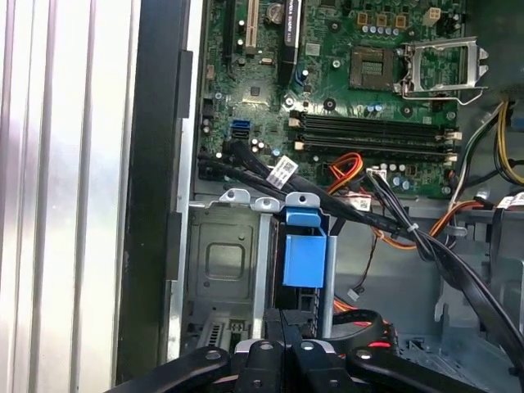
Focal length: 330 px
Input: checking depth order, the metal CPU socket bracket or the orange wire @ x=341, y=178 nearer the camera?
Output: orange wire
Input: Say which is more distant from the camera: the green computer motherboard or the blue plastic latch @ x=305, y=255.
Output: green computer motherboard
